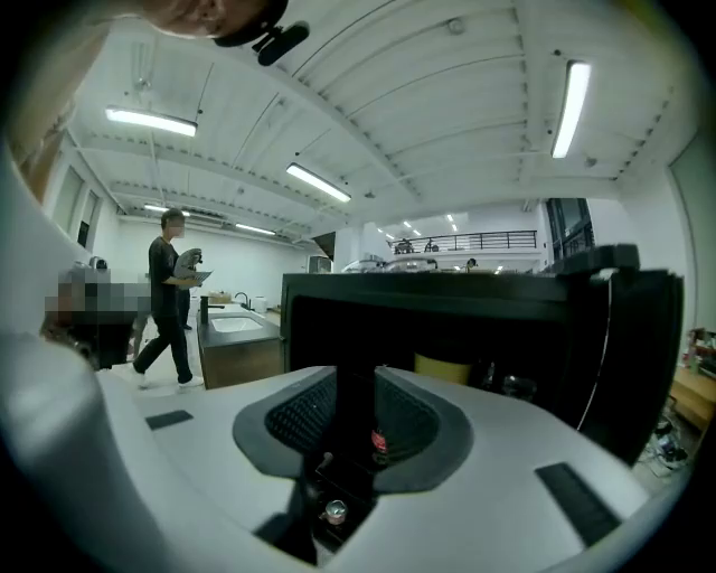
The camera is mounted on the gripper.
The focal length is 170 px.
- Find which of the spot at (450, 177) and the spot at (257, 337) lies farther from the camera.
- the spot at (450, 177)
- Guess how far the spot at (433, 165) is from the lens. Roughly is fine. Spell it out.
- two hundred five centimetres
- Which is the more faraway one, the spot at (366, 177) or the spot at (422, 143)?
- the spot at (366, 177)
